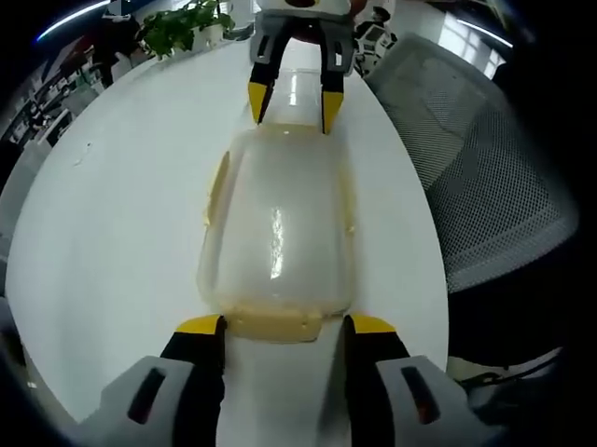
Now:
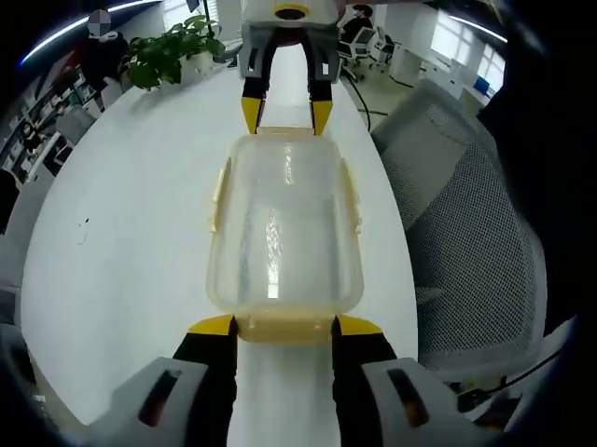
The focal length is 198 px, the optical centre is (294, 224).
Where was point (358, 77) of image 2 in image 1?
[363, 72]
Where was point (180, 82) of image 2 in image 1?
[191, 49]
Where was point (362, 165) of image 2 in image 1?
[355, 90]
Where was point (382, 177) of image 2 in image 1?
[375, 99]
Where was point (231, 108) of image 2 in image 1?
[238, 61]
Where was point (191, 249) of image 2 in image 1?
[185, 134]
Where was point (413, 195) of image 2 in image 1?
[406, 115]
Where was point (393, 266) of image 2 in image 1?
[391, 150]
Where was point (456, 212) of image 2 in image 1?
[448, 117]
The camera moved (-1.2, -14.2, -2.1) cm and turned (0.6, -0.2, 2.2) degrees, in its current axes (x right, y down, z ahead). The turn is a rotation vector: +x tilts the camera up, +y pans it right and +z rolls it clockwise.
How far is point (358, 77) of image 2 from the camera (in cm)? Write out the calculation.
Match in image 1: (363, 72)
Lens distortion: too large to triangulate
Estimated depth: about 245.9 cm
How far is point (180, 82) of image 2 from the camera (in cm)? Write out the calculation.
Match in image 1: (191, 49)
Lens distortion: too large to triangulate
Estimated depth: about 47.2 cm
